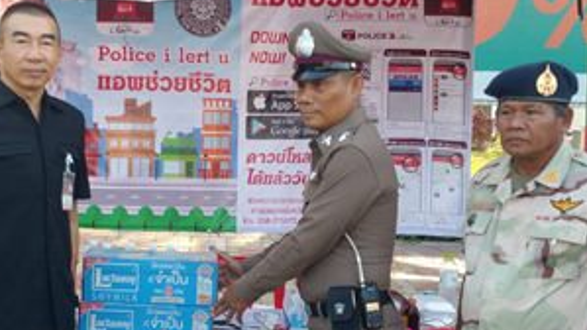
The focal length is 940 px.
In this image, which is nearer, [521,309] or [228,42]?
[521,309]

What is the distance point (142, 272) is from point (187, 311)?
0.22m

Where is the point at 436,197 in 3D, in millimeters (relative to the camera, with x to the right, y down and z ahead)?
(752, 177, 5123)

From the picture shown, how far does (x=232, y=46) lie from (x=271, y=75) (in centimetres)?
26

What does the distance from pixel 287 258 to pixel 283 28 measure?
2.35 meters

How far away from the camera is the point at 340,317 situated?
2900mm

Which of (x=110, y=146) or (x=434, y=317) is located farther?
(x=110, y=146)

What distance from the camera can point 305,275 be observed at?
3011mm

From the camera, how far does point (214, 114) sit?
16.4 ft

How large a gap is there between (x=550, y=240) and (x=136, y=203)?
2.65m

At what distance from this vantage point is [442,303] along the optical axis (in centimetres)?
425

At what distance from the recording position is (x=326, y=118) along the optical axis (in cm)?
303

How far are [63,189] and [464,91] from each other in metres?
2.72

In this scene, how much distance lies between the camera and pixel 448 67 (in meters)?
5.13

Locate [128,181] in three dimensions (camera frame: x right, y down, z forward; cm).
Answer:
(-88, 9, 494)

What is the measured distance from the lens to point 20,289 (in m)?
2.90

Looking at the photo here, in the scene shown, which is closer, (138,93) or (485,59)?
(138,93)

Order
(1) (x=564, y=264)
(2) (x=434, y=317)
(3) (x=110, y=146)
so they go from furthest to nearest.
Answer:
1. (3) (x=110, y=146)
2. (2) (x=434, y=317)
3. (1) (x=564, y=264)

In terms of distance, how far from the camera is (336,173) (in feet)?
9.59

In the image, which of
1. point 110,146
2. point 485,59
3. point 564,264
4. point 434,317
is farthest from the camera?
point 485,59

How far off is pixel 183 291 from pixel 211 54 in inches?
76.5

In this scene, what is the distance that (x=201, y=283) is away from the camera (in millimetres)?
3352

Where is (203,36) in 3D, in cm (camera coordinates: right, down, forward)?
(-48, -68, 500)
